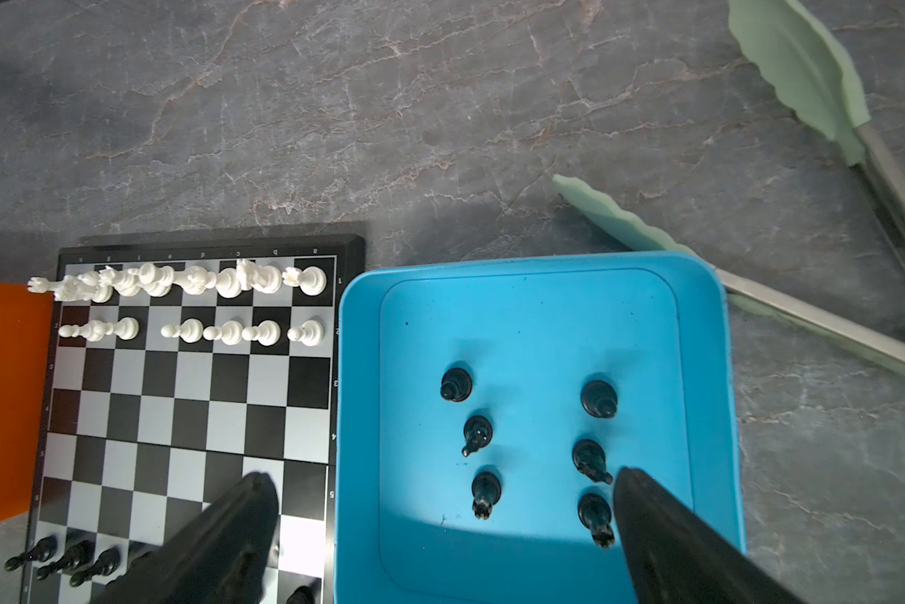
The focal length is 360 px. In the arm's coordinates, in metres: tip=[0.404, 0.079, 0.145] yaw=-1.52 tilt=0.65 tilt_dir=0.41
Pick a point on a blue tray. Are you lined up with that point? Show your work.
Blue tray: pixel (547, 323)
Where the gripper would land if lowered straight down: (493, 400)
Gap right in the image ≈ 0.034 m
Gap up in the image ≈ 0.043 m
Image right, in the arm's axes = (cos(yaw), sin(yaw)) = (cos(-1.52), sin(-1.52)) = (0.051, -0.999)
Image up, in the arm's axes = (-sin(yaw), cos(yaw)) = (0.999, 0.051)
Move = gap right × image right + gap up × image up = 0.034 × (0.051, -0.999) + 0.043 × (0.999, 0.051) = (0.045, -0.032) m
Goal = tip + move = (0.404, 0.079) + (0.045, -0.032) = (0.449, 0.047) m
Length of the move = √(0.045² + (-0.032)²) = 0.055 m
Lined up (within 0.02 m)? 0.055 ≥ 0.02, so no
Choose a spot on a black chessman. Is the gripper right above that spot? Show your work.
Black chessman: pixel (41, 552)
Where the gripper would land if lowered straight down: (493, 400)
Gap right in the image ≈ -0.340 m
Gap up in the image ≈ -0.114 m
Image right, in the arm's axes = (cos(yaw), sin(yaw)) = (cos(-1.52), sin(-1.52)) = (0.051, -0.999)
Image up, in the arm's axes = (-sin(yaw), cos(yaw)) = (0.999, 0.051)
Move = gap right × image right + gap up × image up = -0.340 × (0.051, -0.999) + (-0.114) × (0.999, 0.051) = (-0.131, 0.334) m
Goal = tip + move = (0.404, 0.079) + (-0.131, 0.334) = (0.273, 0.413) m
Length of the move = √((-0.131)² + 0.334²) = 0.359 m
Lined up (within 0.02 m)? 0.359 ≥ 0.02, so no
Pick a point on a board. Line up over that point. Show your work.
Board: pixel (167, 415)
Where the gripper would land if lowered straight down: (493, 400)
Gap right in the image ≈ -0.235 m
Gap up in the image ≈ -0.017 m
Image right, in the arm's axes = (cos(yaw), sin(yaw)) = (cos(-1.52), sin(-1.52)) = (0.051, -0.999)
Image up, in the arm's axes = (-sin(yaw), cos(yaw)) = (0.999, 0.051)
Move = gap right × image right + gap up × image up = -0.235 × (0.051, -0.999) + (-0.017) × (0.999, 0.051) = (-0.029, 0.234) m
Goal = tip + move = (0.404, 0.079) + (-0.029, 0.234) = (0.375, 0.313) m
Length of the move = √((-0.029)² + 0.234²) = 0.236 m
Lined up before the move (within 0.02 m)? 0.236 ≥ 0.02, so no
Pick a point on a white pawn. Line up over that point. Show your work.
White pawn: pixel (308, 334)
Where the gripper would land if lowered straight down: (493, 400)
Gap right in the image ≈ -0.112 m
Gap up in the image ≈ 0.038 m
Image right, in the arm's axes = (cos(yaw), sin(yaw)) = (cos(-1.52), sin(-1.52)) = (0.051, -0.999)
Image up, in the arm's axes = (-sin(yaw), cos(yaw)) = (0.999, 0.051)
Move = gap right × image right + gap up × image up = -0.112 × (0.051, -0.999) + 0.038 × (0.999, 0.051) = (0.032, 0.114) m
Goal = tip + move = (0.404, 0.079) + (0.032, 0.114) = (0.436, 0.193) m
Length of the move = √(0.032² + 0.114²) = 0.118 m
Lined up before the move (within 0.02 m)? 0.118 ≥ 0.02, so no
